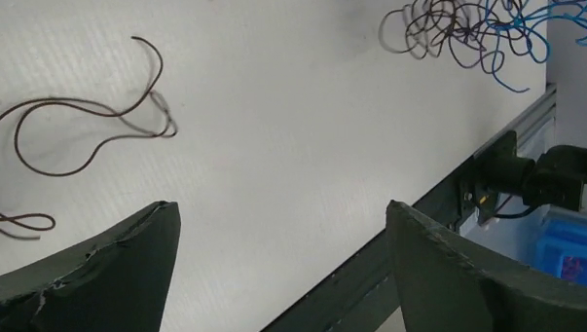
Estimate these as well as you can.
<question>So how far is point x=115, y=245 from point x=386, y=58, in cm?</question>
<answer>43.1 cm.</answer>
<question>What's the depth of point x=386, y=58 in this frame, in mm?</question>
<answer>478 mm.</answer>
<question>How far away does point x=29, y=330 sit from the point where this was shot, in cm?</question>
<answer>6.4 cm.</answer>
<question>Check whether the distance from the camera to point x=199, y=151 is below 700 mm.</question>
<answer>Yes.</answer>
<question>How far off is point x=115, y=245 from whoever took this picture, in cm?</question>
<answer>9.7 cm.</answer>
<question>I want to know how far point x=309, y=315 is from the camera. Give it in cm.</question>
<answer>47.8 cm.</answer>
